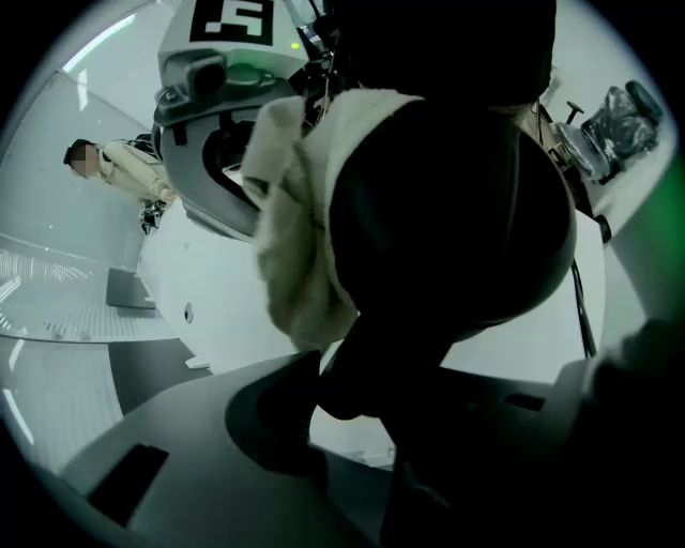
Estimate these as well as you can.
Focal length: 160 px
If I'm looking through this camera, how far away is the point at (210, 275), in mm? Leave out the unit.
389
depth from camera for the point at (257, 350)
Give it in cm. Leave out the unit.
30.2
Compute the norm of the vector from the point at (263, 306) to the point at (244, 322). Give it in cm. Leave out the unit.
7.0
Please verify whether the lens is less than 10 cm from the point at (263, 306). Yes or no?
No.
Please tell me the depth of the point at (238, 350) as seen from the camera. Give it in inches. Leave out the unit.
12.5
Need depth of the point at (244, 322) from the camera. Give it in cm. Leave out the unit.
32.4
